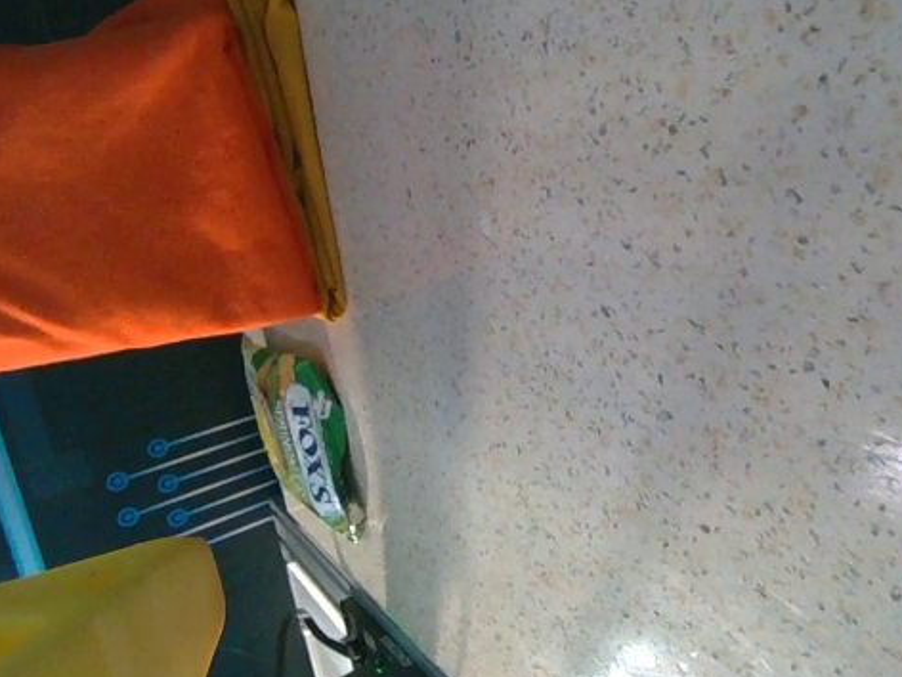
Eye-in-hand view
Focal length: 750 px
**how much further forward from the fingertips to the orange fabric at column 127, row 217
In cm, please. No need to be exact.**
29 cm

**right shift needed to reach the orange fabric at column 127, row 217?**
no

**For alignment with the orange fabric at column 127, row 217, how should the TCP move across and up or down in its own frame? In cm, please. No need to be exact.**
23 cm left, 6 cm down

